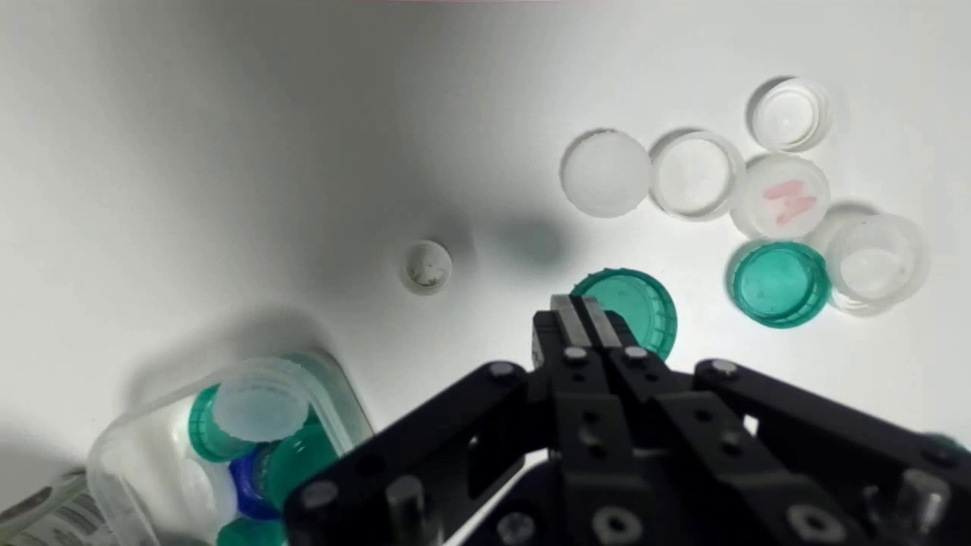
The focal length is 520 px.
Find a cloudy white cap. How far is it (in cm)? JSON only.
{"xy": [262, 403], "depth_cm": 22.6}
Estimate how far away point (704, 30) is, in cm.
23.3
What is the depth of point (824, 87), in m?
0.232
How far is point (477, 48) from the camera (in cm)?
24.2
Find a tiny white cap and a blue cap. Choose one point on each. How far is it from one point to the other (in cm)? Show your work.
Tiny white cap: pixel (426, 267), depth ~ 25.9 cm
Blue cap: pixel (246, 487), depth ~ 26.3 cm
Gap across the image ~ 14.4 cm
Depth gap = 26.3 - 25.9 = 0.4 cm
Total distance = sqrt(gap across the image**2 + depth gap**2) = sqrt(14.4**2 + 0.4**2) = 14.4 cm
